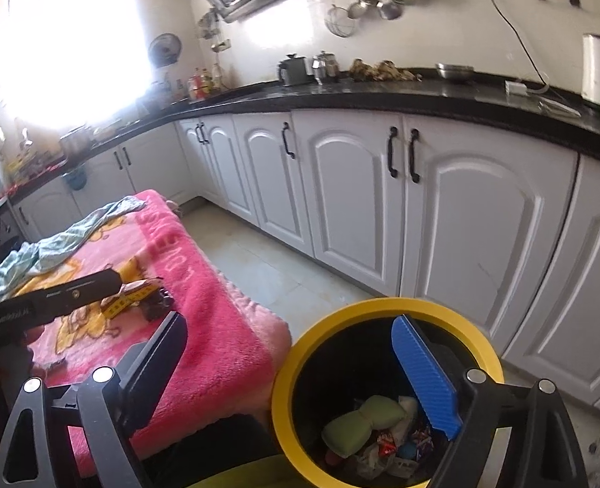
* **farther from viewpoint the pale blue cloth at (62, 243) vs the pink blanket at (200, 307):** the pale blue cloth
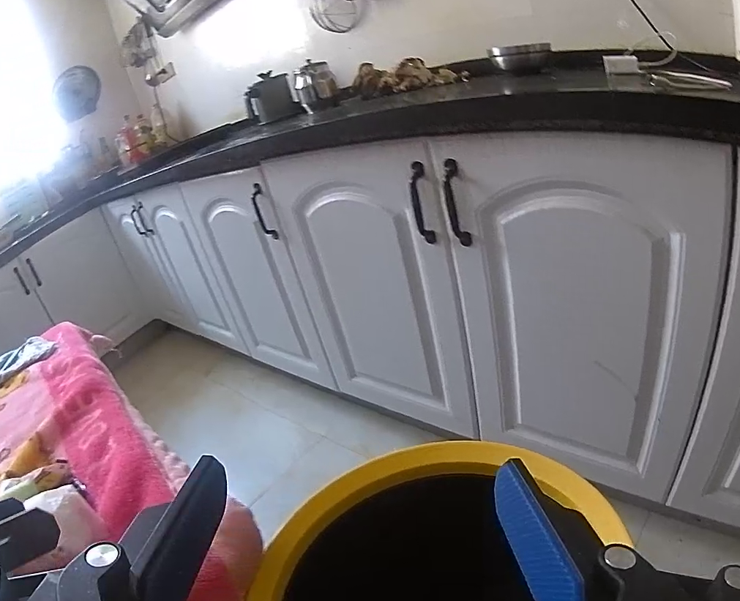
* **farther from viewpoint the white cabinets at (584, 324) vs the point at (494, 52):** the point at (494, 52)
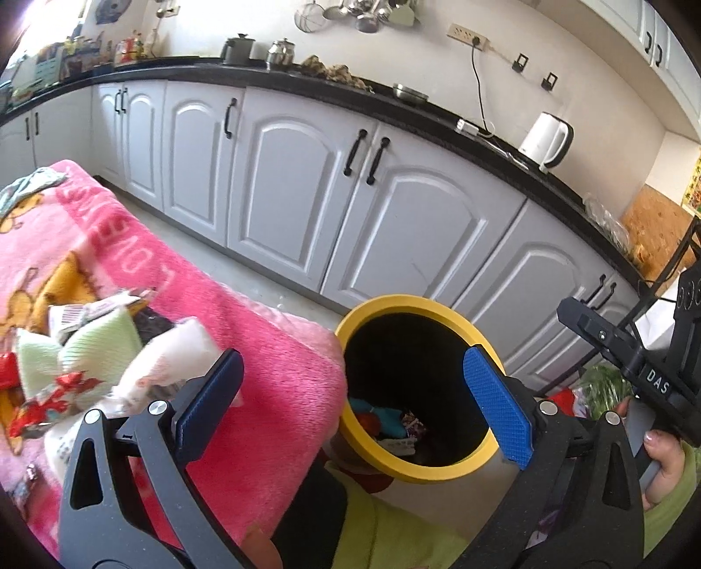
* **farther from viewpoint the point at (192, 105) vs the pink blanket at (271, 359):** the point at (192, 105)
